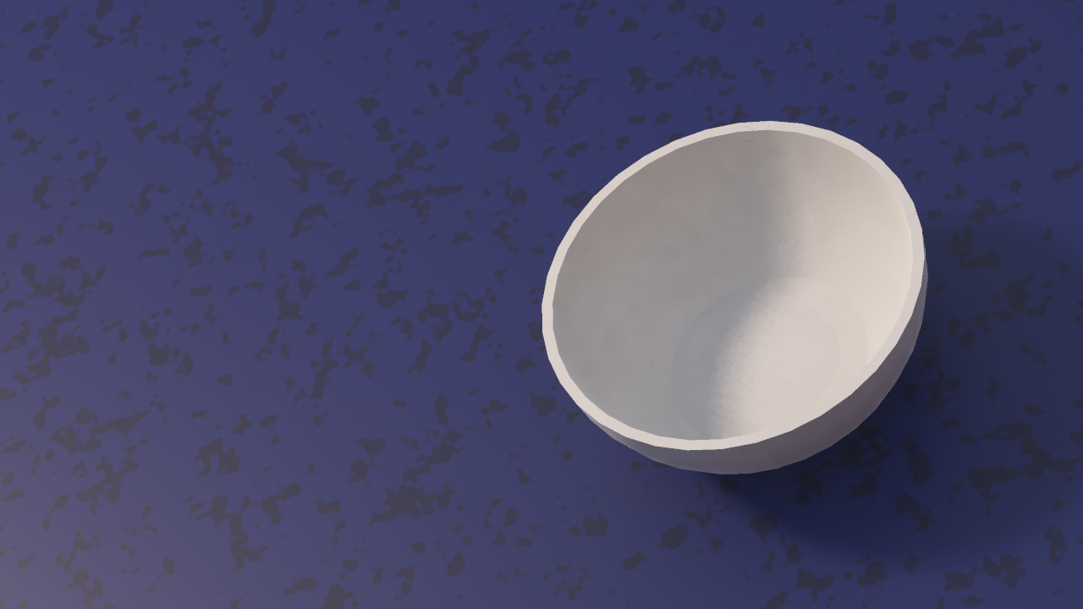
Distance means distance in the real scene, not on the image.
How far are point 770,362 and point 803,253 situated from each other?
33 mm

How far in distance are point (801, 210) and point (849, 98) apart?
55 millimetres

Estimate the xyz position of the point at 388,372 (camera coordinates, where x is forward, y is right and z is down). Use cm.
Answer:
(99.9, -4.4, 1.9)

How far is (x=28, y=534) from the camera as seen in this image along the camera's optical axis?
1007 mm

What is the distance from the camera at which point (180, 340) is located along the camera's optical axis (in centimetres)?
103.0

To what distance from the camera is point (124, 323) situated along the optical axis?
1041 millimetres

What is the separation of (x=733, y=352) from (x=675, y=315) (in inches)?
0.80

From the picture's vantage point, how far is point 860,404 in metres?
0.90

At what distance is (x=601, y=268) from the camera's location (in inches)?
37.72

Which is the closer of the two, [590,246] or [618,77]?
[590,246]

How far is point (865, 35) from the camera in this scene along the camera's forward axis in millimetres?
1014

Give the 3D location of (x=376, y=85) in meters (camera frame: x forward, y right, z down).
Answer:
(1.063, -0.050, -0.066)

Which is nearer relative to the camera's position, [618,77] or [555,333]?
[555,333]

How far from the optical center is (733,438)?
895mm

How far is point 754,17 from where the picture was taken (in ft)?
3.38

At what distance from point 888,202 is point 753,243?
5.0cm

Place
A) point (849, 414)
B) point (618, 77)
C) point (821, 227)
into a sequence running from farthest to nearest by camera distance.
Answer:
1. point (618, 77)
2. point (821, 227)
3. point (849, 414)

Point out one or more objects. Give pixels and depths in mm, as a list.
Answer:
- bowl (738,297): 969 mm
